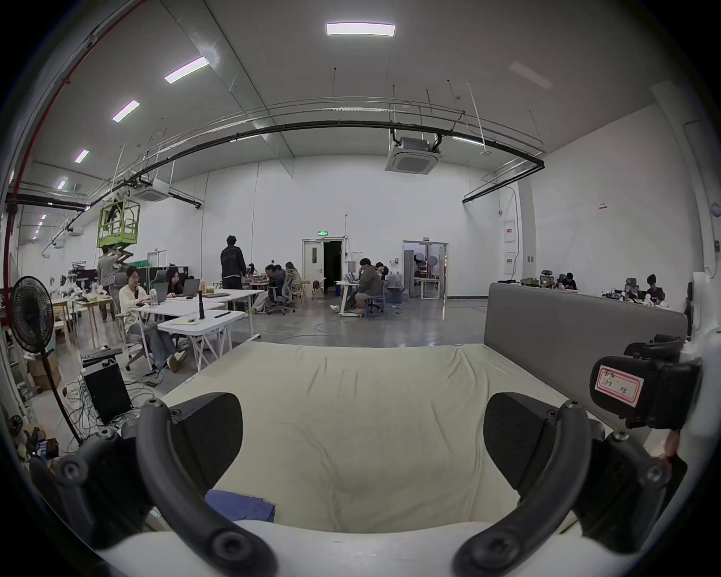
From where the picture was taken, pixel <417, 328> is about 3.91 metres away.
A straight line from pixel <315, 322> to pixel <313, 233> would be 3.99 metres long.
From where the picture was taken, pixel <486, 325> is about 1.54 metres away.
